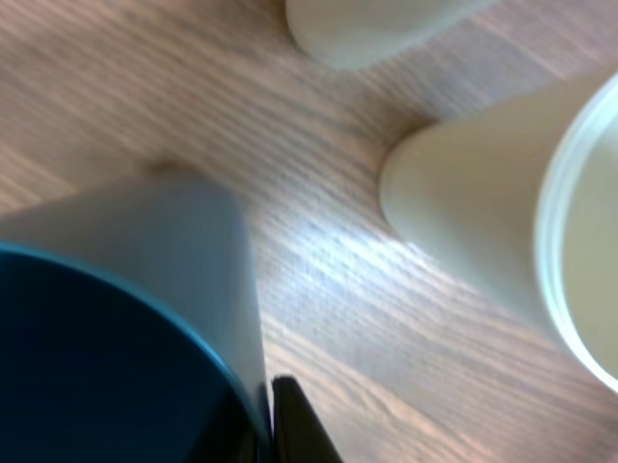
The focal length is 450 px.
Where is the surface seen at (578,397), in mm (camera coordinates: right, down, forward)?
(175, 108, 306)

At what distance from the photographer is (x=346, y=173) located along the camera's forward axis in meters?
0.265

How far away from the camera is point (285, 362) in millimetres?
275

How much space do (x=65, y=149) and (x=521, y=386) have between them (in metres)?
0.315

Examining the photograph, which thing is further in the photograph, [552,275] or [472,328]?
[472,328]

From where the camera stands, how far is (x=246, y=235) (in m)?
0.252

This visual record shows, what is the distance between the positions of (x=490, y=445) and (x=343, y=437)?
0.321ft

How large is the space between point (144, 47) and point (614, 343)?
0.244 m

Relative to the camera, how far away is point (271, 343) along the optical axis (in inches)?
10.72

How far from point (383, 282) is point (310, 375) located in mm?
73

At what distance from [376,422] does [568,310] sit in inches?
8.31

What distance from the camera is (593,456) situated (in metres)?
0.314

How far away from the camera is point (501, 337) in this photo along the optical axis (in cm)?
29.3

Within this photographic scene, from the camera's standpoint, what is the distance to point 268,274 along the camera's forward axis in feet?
0.875

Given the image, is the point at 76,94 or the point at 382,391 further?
the point at 382,391

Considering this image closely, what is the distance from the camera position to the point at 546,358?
0.981 ft

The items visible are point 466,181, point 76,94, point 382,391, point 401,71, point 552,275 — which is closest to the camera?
point 552,275

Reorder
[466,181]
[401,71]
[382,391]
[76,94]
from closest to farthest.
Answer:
[466,181] < [76,94] < [401,71] < [382,391]

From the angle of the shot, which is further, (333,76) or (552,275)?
(333,76)

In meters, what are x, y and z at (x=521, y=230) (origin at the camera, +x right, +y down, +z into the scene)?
(0.050, 0.000, 0.110)

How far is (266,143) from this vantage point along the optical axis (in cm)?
25.6

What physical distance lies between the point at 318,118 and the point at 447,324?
5.85 inches

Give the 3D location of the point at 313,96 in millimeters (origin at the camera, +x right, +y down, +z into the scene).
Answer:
(2, -77, 256)
